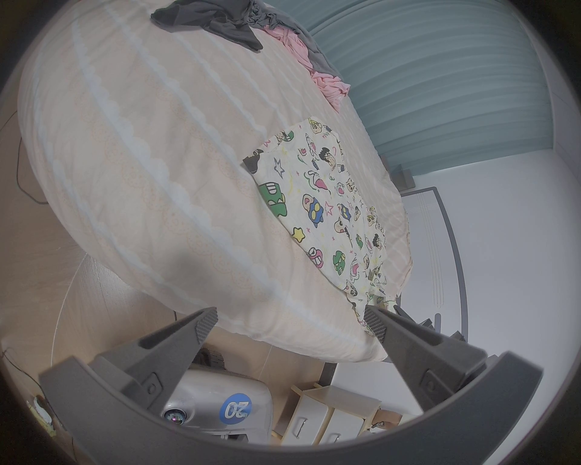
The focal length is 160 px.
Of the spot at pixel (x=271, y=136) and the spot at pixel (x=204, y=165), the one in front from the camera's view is the spot at pixel (x=204, y=165).
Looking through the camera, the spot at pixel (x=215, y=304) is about 14.9 centimeters away.
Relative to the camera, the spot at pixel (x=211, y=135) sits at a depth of 14.6 centimeters.
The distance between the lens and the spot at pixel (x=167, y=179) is 11.2 centimeters.
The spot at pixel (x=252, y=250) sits 16.7 centimeters from the camera.
